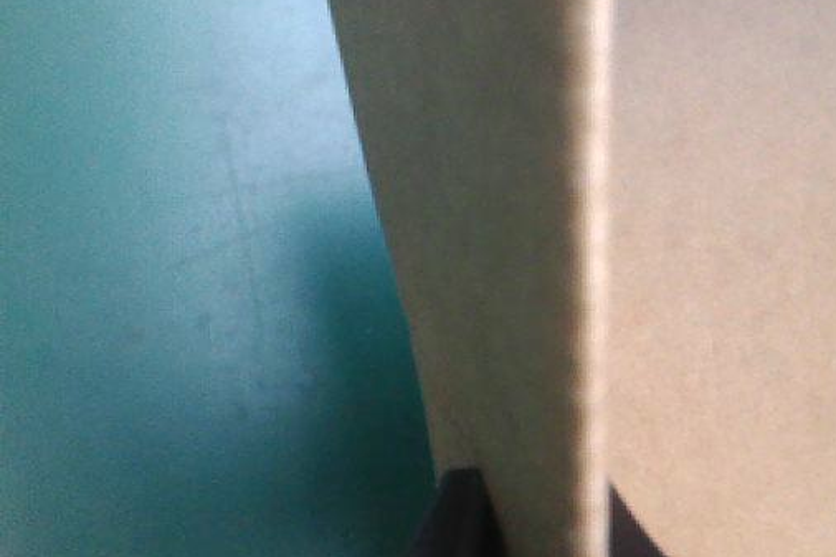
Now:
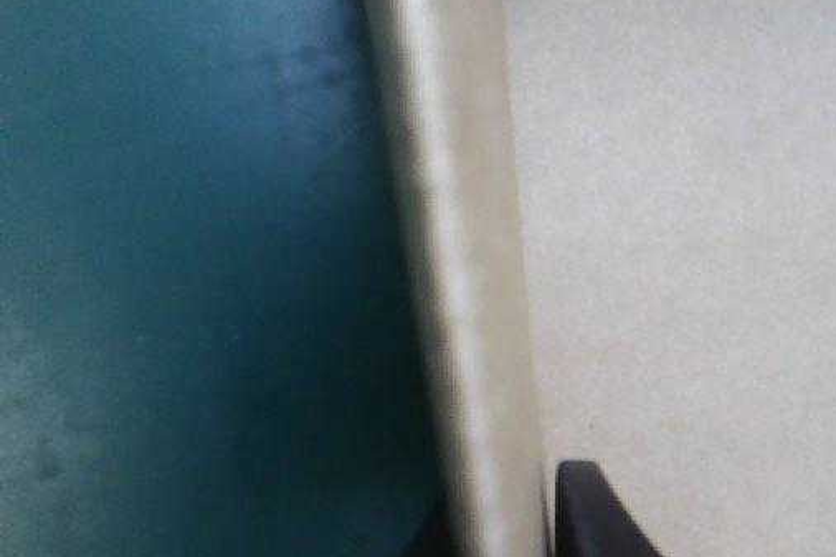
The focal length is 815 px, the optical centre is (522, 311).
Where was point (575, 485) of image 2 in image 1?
on the gripper
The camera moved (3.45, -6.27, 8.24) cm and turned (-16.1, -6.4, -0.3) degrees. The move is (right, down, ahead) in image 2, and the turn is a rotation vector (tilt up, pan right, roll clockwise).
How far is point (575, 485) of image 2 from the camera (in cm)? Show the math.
Match in image 1: it moves with the camera, so can't triangulate
Depth by eye ≈ 10.7 cm
